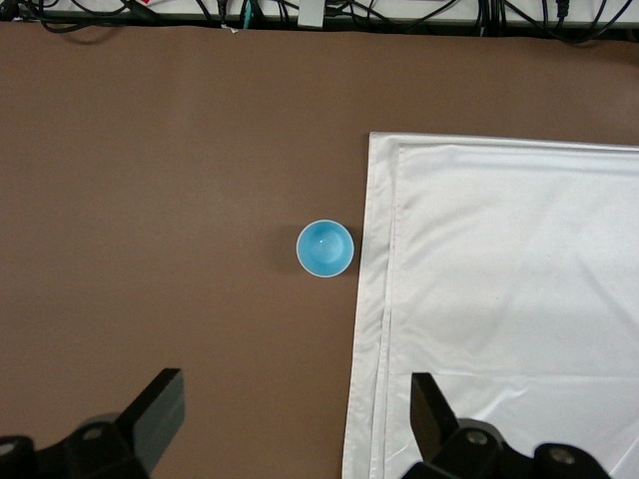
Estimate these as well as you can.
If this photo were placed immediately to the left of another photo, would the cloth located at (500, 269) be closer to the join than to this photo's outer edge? yes
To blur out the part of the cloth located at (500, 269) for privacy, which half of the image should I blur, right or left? right
